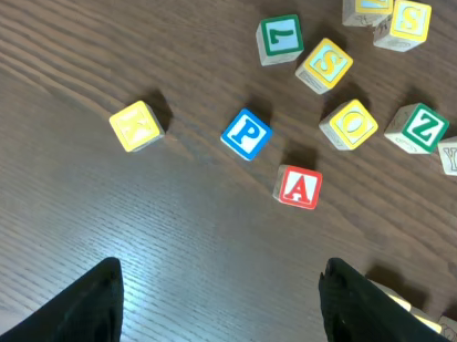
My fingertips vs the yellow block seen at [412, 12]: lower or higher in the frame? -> Lower.
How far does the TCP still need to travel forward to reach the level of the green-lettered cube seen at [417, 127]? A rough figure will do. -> Approximately 7 inches.
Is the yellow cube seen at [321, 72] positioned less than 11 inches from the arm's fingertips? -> Yes.
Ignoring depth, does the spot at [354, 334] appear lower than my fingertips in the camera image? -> Yes.
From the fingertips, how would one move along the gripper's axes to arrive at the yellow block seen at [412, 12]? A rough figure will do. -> Right 6 inches, up 2 inches and forward 9 inches.
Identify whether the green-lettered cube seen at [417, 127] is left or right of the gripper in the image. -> Right.
